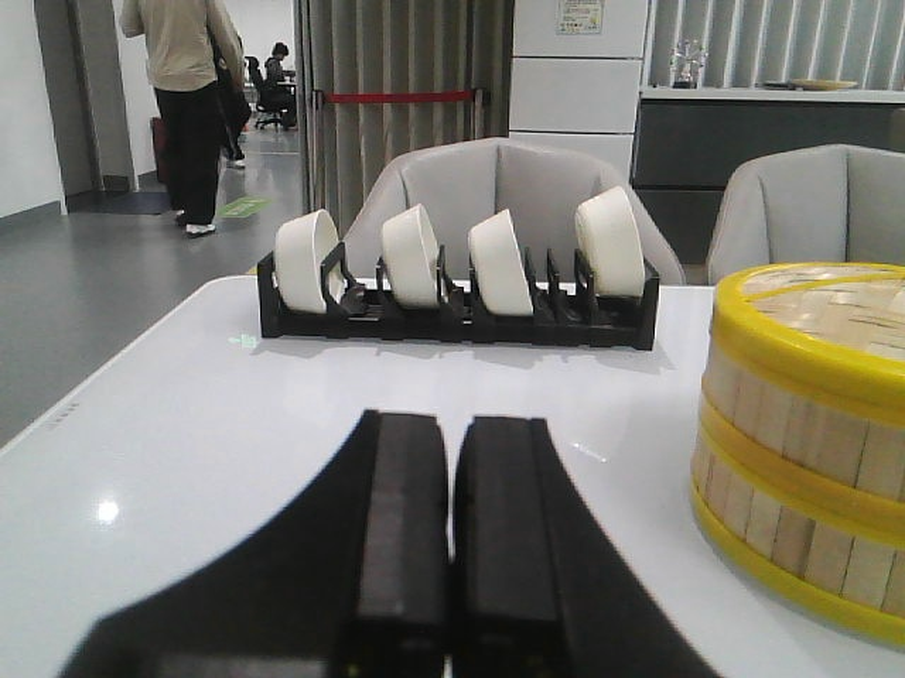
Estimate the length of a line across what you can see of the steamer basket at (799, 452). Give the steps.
Actual size ≈ 20.2 cm
Opposite edges: (798, 264), (798, 602)
Size in the image = 602 - 264 = 338 px
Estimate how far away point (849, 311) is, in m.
0.368
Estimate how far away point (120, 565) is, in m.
0.387
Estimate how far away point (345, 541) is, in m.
0.080
